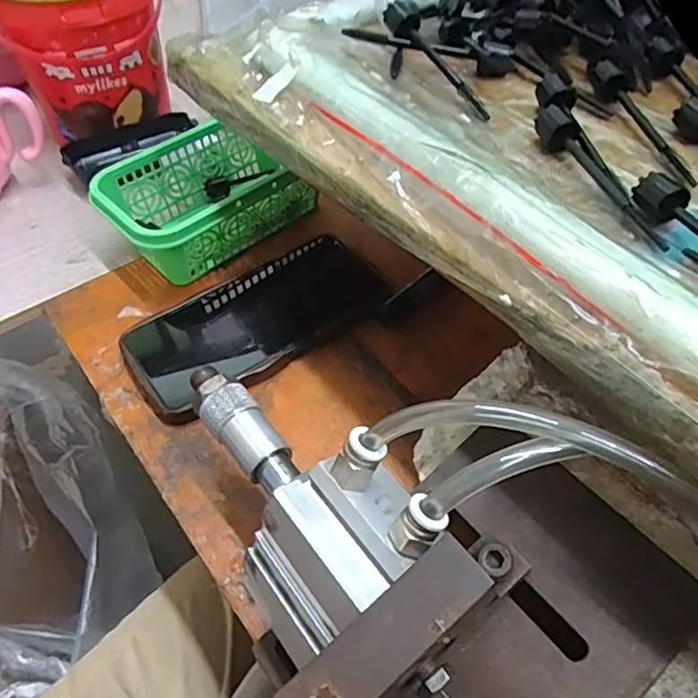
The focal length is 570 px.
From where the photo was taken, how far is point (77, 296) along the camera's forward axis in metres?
0.40

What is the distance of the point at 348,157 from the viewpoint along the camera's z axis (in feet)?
0.83

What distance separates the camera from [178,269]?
0.39 meters

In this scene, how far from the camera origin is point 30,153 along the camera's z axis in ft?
1.54

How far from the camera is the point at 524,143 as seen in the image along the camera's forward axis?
260mm

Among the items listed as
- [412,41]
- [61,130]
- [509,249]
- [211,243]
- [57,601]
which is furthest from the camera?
[57,601]

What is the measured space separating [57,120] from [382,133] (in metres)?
0.37

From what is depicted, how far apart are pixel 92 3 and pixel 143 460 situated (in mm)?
332

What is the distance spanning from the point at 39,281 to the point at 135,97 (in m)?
0.18

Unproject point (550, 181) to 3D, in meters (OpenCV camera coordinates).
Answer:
(0.084, -0.070, 0.239)

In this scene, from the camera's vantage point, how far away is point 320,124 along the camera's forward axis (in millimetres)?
271

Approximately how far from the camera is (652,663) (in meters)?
0.20

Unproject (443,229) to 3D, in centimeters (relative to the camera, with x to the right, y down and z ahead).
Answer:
(3.6, -4.6, 22.0)

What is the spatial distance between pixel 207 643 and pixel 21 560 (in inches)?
11.92

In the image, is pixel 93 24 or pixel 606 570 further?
pixel 93 24

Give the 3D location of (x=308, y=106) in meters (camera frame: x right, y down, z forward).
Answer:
(-0.020, -0.117, 0.278)

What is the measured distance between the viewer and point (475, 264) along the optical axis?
0.21 metres

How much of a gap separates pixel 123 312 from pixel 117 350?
34 mm

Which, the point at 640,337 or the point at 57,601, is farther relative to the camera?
the point at 57,601

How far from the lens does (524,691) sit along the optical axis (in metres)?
0.21

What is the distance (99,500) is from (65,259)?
0.27m

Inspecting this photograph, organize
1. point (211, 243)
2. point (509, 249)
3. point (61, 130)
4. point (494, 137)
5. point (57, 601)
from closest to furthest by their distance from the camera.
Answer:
1. point (509, 249)
2. point (494, 137)
3. point (211, 243)
4. point (61, 130)
5. point (57, 601)

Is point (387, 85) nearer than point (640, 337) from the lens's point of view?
No
